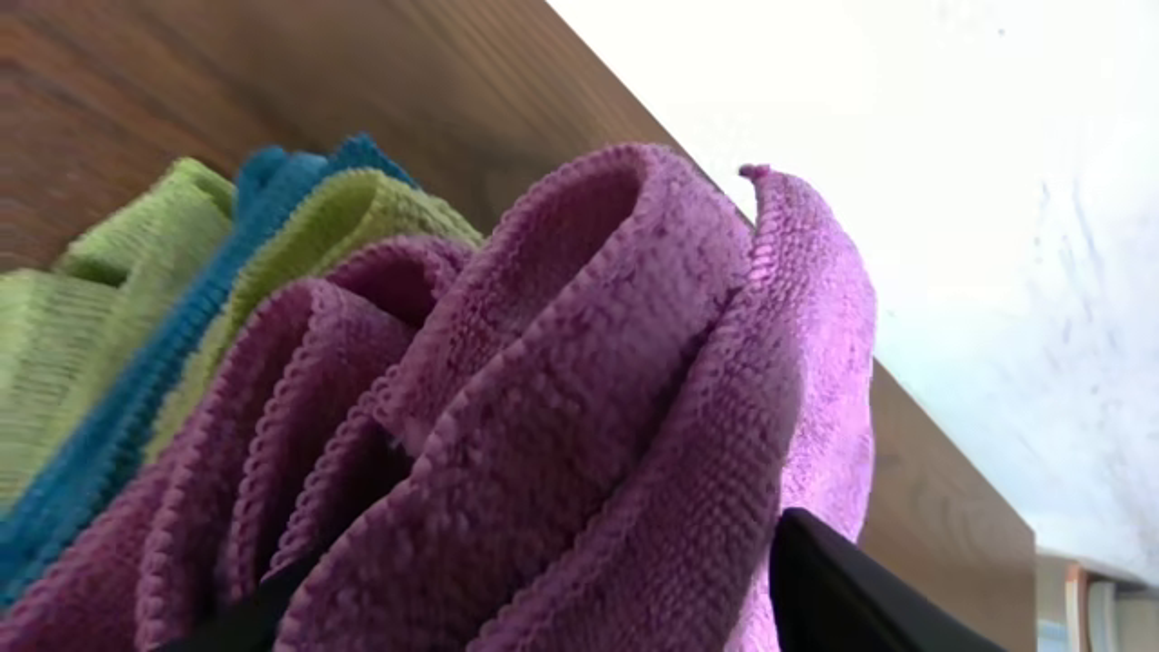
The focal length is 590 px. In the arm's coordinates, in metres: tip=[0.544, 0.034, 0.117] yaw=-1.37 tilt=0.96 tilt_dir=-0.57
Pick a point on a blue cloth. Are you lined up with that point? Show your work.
Blue cloth: pixel (78, 482)
Spot straight below the gripper: (577, 535)
Gap right in the picture ≈ -0.057 m
Gap up in the picture ≈ 0.005 m
Picture right, in the arm's axes = (cos(yaw), sin(yaw)) = (cos(-1.37), sin(-1.37)) = (0.199, -0.980)
Picture up, in the arm's axes = (-sin(yaw), cos(yaw)) = (0.980, 0.199)
Move = gap right * picture right + gap up * picture up = -0.057 * (0.199, -0.980) + 0.005 * (0.980, 0.199) = (-0.006, 0.057) m
New position = tip + move = (0.544, 0.034) + (-0.006, 0.057) = (0.538, 0.091) m
Distance to move = sqrt((-0.006)^2 + 0.057^2) = 0.057 m
Lined up (within 0.02 m)? 0.057 >= 0.02, so no
